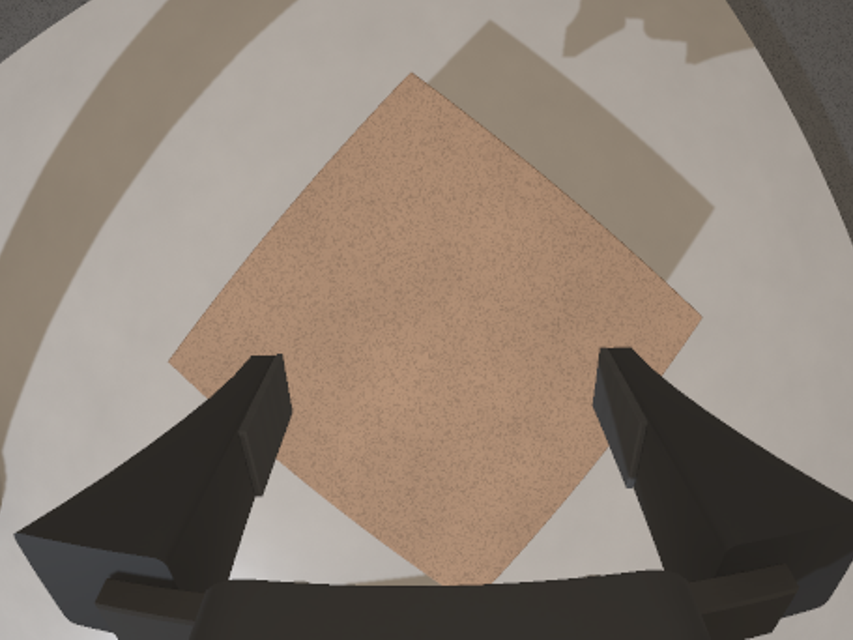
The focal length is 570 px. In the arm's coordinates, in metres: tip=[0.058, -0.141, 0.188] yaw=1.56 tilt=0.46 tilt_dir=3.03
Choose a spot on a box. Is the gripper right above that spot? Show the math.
Box: at (438, 335)
Spot straight below the gripper: (427, 355)
Gap right in the image ≈ 0.005 m
Gap up in the image ≈ 0.009 m
Image right, in the arm's axes = (cos(yaw), sin(yaw)) = (cos(1.56), sin(1.56)) = (0.011, 1.000)
Image up, in the arm's axes = (-sin(yaw), cos(yaw)) = (-1.000, 0.011)
Move = gap right * image right + gap up * image up = 0.005 * (0.011, 1.000) + 0.009 * (-1.000, 0.011) = (-0.009, 0.005) m
Goal = tip + move = (0.058, -0.141) + (-0.009, 0.005) = (0.049, -0.136) m
Distance to move = sqrt((-0.009)^2 + 0.005^2) = 0.010 m
Lined up (within 0.02 m)? 0.010 < 0.02, so yes
